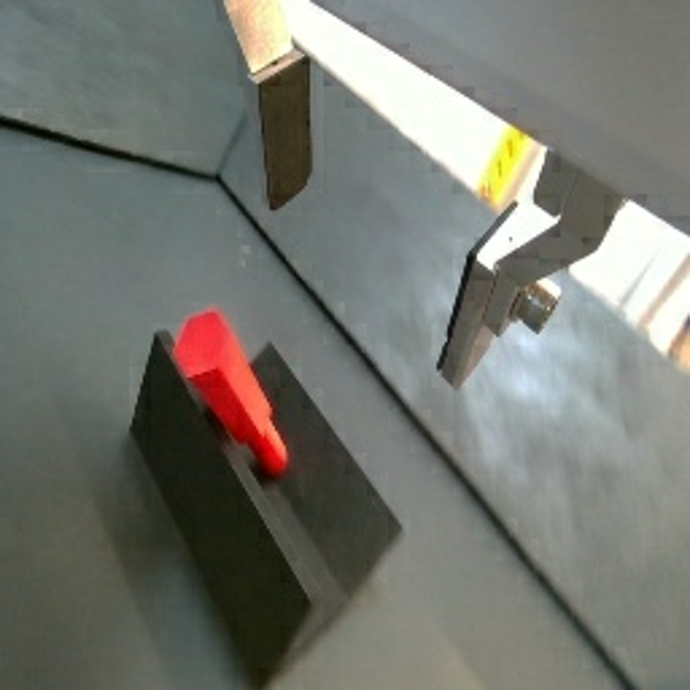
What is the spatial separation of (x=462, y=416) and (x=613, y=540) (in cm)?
13.2

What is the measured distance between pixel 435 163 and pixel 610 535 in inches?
13.13

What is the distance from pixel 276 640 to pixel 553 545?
0.837ft

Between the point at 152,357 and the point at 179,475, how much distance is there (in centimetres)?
4.5

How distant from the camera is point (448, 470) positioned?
362 mm

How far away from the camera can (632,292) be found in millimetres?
449

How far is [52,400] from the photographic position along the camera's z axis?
0.207 meters

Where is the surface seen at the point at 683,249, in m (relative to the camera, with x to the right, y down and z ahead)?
(0.351, -0.075, 0.424)

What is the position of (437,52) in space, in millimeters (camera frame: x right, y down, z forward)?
(17, -37, 70)

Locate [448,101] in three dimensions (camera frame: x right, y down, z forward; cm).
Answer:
(14.5, -24.0, 54.4)

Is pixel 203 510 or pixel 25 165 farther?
pixel 25 165

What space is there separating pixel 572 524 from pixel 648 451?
8.3 cm

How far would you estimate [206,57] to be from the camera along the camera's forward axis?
499 mm

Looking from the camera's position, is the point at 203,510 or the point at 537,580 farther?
the point at 537,580

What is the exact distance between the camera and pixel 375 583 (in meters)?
0.239

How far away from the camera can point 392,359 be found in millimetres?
401

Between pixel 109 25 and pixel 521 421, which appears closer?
pixel 521 421

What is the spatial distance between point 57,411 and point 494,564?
29.0cm

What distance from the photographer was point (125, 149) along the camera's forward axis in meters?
0.426

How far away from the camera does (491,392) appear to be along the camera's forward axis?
1.241 ft

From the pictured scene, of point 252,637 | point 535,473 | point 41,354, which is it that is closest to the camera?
point 252,637

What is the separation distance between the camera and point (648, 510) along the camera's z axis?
32.8 cm

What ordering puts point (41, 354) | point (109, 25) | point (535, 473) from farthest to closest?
point (109, 25)
point (535, 473)
point (41, 354)
